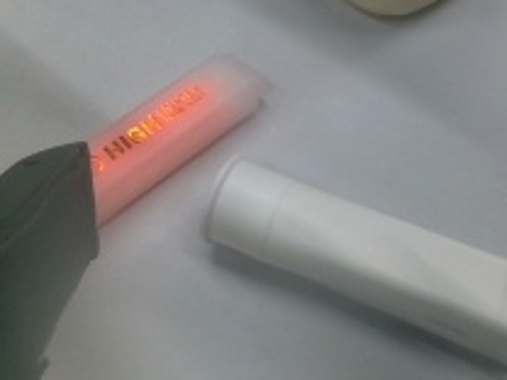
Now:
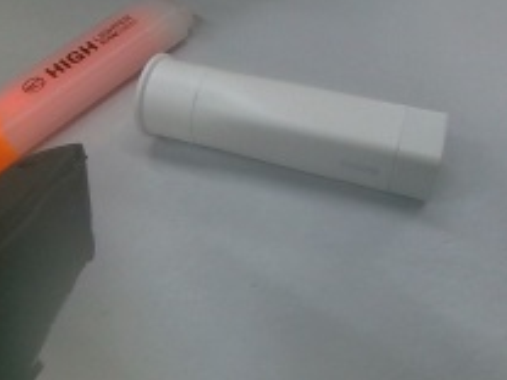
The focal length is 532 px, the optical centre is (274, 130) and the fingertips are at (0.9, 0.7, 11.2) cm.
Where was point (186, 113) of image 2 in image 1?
[260, 235]
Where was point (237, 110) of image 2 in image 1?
[318, 244]
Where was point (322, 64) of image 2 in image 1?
[406, 162]
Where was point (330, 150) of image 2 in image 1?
[417, 305]
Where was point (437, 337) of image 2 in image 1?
out of view
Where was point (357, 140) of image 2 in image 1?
[450, 301]
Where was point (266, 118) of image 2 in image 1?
[349, 256]
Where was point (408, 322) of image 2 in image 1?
out of view
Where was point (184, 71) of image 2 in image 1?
[261, 183]
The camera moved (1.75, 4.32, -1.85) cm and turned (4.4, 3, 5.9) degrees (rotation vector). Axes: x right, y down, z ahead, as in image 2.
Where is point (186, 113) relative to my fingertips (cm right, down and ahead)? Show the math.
Match in image 1: (260, 235)
Lens distortion: small
Without the rotation = (260, 235) rotated by (-4.4, -3, -5.9) degrees = (245, 281)
Disparity in y = 281 - 113 = 168 px
Pixels from centre = 281 - 130 = 151 px
Depth = (focal length * move down - pixels from centre * move ahead) / disparity = (532 * 4.32 - 151 * (-1.85)) / 168 = (2298.24 - (-279.35)) / 168 = 2577.59 / 168 = 15.3 cm
Right of the camera = (x - centre x) * depth / focal length = (186 - 274) * 15.3 / 532 = -2.5 cm
Down from the camera = (y - centre y) * depth / focal length = (113 - 130) * 15.3 / 532 = -0.5 cm
From the fingertips = (right, down, depth) - fingertips = (-2.5, -0.5, 15.3) - (0.9, 0.7, 11.2) = (-3.4, -1.2, 4.1) cm
Would the fingertips close on that exact spot? no
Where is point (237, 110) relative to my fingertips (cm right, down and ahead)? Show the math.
Match in image 1: (318, 244)
Lens distortion: small
Without the rotation = (318, 244) rotated by (-4.4, -3, -5.9) degrees = (304, 283)
Disparity in y = 283 - 110 = 173 px
Pixels from centre = 283 - 130 = 153 px
Depth = (focal length * move down - pixels from centre * move ahead) / disparity = (532 * 4.32 - 153 * (-1.85)) / 173 = (2298.24 - (-283.05)) / 173 = 2581.29 / 173 = 14.9 cm
Right of the camera = (x - centre x) * depth / focal length = (237 - 274) * 14.9 / 532 = -1.0 cm
Down from the camera = (y - centre y) * depth / focal length = (110 - 130) * 14.9 / 532 = -0.6 cm
From the fingertips = (right, down, depth) - fingertips = (-1.0, -0.6, 14.9) - (0.9, 0.7, 11.2) = (-1.9, -1.3, 3.7) cm
Would the fingertips close on that exact spot? no
